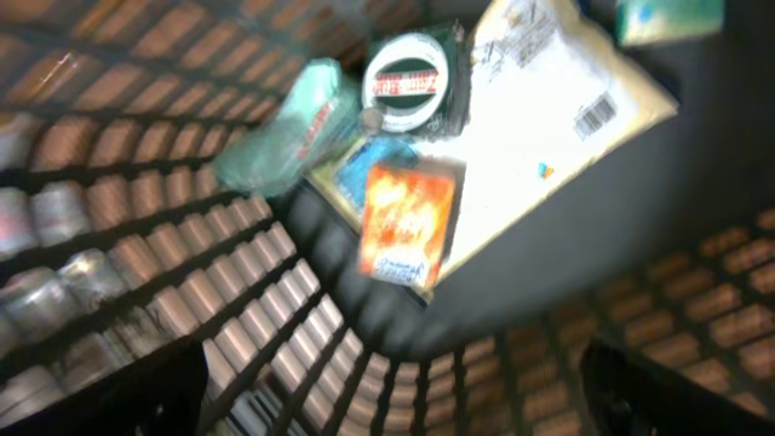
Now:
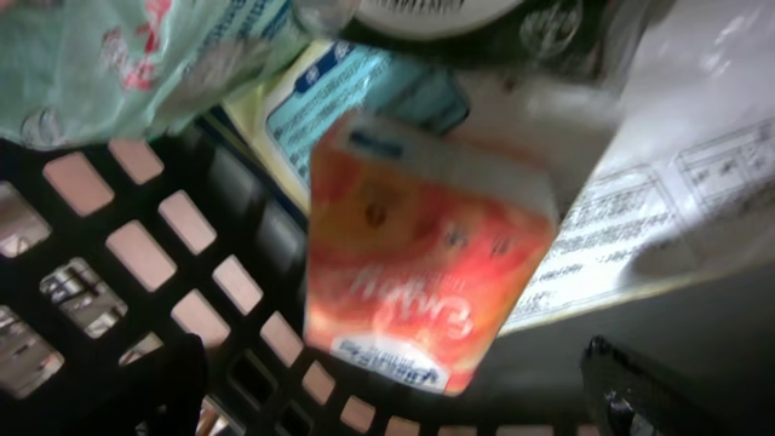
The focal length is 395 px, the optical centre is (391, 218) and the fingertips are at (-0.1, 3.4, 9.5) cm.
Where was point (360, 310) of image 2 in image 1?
[387, 236]
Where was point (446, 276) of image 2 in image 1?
[419, 211]
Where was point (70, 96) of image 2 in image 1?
[268, 165]
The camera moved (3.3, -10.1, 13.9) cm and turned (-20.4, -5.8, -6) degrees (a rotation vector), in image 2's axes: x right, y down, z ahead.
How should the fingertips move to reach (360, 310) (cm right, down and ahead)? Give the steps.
Same point in image 1: (387, 236)
Lens distortion: small
Without the rotation = (387, 236) rotated by (20.4, 5.8, 6) degrees = (434, 93)
Shift in y = 93 − 310 = -217 px
Pixels from centre = 93 − 218 = -125 px
Depth = (focal length × move down − pixels from centre × move ahead) ÷ shift = (395 × (-10.1) − (-125) × 13.9) ÷ (-217) = (-3989.5 − (-1737.5)) ÷ (-217) = -2252 ÷ (-217) = 10.4 cm
Right of the camera = (x − centre x) × depth ÷ focal length = (360 − 391) × 10.4 ÷ 395 = -0.8 cm
Down from the camera = (y − centre y) × depth ÷ focal length = (310 − 218) × 10.4 ÷ 395 = 2.4 cm
Offset = (right, down, depth) − fingertips = (-0.8, 2.4, 10.4) − (-0.1, 3.4, 9.5) = (-0.7, -1.0, 0.9) cm
If I closed now, would that point be between the fingertips? maybe
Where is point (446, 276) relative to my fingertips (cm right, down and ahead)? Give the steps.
Same point in image 1: (419, 211)
Lens distortion: small
Without the rotation = (419, 211) rotated by (20.4, 5.8, 6) degrees = (472, 68)
Shift in y = 68 − 276 = -208 px
Pixels from centre = 68 − 218 = -150 px
Depth = (focal length × move down − pixels from centre × move ahead) ÷ shift = (395 × (-10.1) − (-150) × 13.9) ÷ (-208) = (-3989.5 − (-2085)) ÷ (-208) = -1904.5 ÷ (-208) = 9.2 cm
Right of the camera = (x − centre x) × depth ÷ focal length = (446 − 391) × 9.2 ÷ 395 = 1.3 cm
Down from the camera = (y − centre y) × depth ÷ focal length = (276 − 218) × 9.2 ÷ 395 = 1.4 cm
Offset = (right, down, depth) − fingertips = (1.3, 1.4, 9.2) − (-0.1, 3.4, 9.5) = (1.4, -2.0, -0.3) cm
If I closed now, would that point be between the fingertips? no
